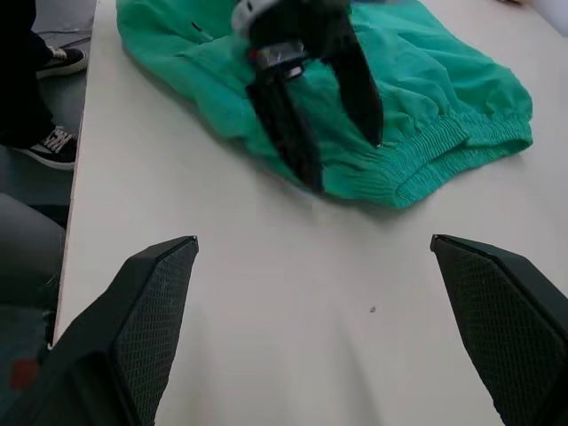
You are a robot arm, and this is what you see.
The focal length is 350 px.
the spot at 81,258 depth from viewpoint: 6 in
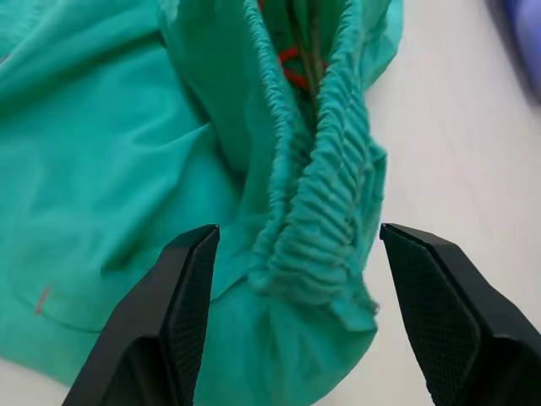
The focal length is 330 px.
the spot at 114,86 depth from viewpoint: 6 in
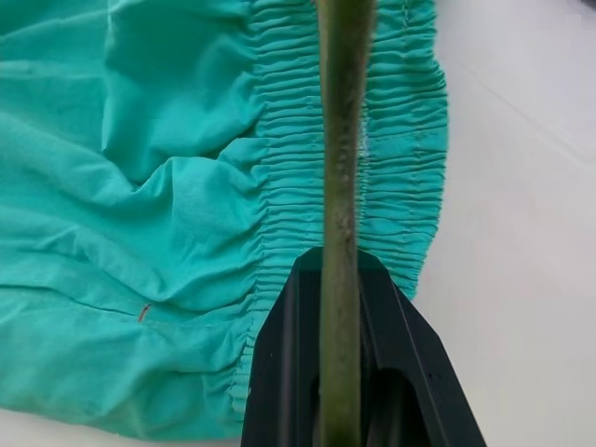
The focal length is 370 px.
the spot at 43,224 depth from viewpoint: 4 in
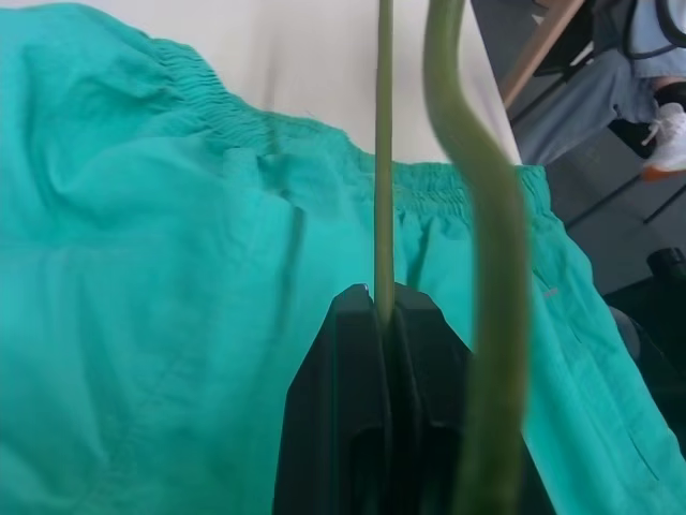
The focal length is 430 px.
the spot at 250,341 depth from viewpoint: 5 in
